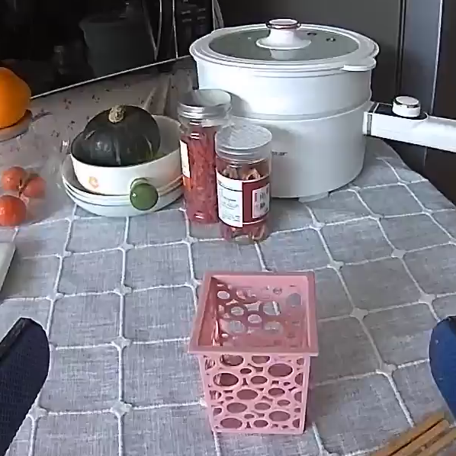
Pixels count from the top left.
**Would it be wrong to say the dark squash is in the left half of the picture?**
no

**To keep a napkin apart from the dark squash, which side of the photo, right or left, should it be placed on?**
right

